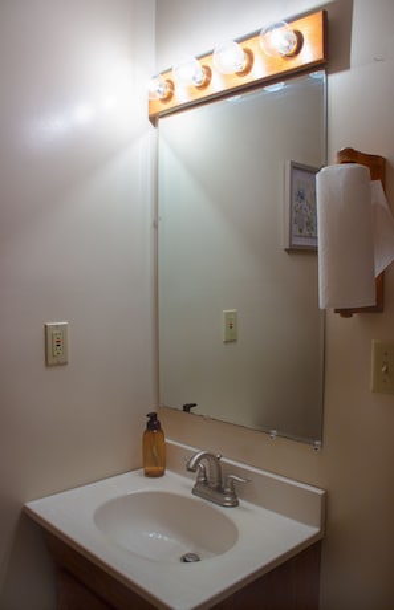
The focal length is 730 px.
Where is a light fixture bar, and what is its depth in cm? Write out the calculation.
Pixel: (256, 70)
Edges: (149, 110), (325, 35)
Size in pixels = sqrt((325 - 149)**2 + (110 - 35)**2) = 191 px
Actual size ~ 46.1 cm
Depth = focal length * actual size / size in pixels = 730 * 46.1 / 191 = 176.2 cm
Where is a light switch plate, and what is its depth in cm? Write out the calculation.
Pixel: (382, 366)
Edges: (382, 341), (382, 393)
Size in pixels = 393 - 341 = 52 px
Actual size ~ 11.2 cm
Depth = focal length * actual size / size in pixels = 730 * 11.2 / 52 = 157.2 cm
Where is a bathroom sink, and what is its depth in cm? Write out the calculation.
Pixel: (166, 525)
Edges: (94, 515), (236, 537)
Size in pixels = sqrt((236 - 94)**2 + (537 - 515)**2) = 144 px
Actual size ~ 35.6 cm
Depth = focal length * actual size / size in pixels = 730 * 35.6 / 144 = 180.5 cm
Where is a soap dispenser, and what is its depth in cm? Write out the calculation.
Pixel: (154, 447)
Edges: (153, 413), (154, 475)
Size in pixels = sqrt((154 - 153)**2 + (475 - 413)**2) = 62 px
Actual size ~ 16.8 cm
Depth = focal length * actual size / size in pixels = 730 * 16.8 / 62 = 197.8 cm
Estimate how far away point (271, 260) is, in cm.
180.9
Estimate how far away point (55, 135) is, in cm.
180.7
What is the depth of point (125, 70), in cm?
195.7
